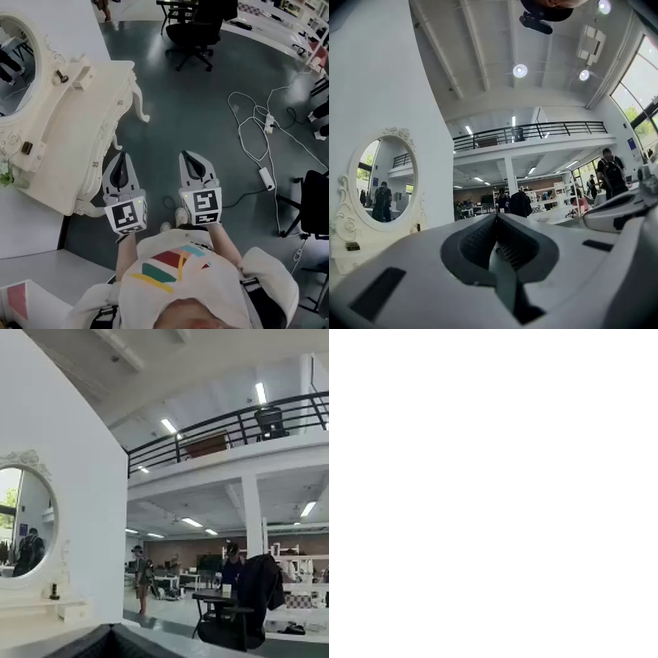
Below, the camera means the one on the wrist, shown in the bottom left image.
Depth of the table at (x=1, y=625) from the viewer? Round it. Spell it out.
forty centimetres

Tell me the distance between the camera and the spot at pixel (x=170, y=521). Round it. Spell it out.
five hundred forty-one centimetres

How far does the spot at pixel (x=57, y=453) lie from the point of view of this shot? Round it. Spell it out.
ninety-nine centimetres

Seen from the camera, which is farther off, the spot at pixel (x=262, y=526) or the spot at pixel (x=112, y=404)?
the spot at pixel (x=112, y=404)

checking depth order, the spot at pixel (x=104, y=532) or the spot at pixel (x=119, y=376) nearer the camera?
the spot at pixel (x=104, y=532)

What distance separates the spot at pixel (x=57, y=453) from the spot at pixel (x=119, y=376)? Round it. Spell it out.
four hundred ninety-seven centimetres

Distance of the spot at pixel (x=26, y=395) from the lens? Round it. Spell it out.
eighty-six centimetres

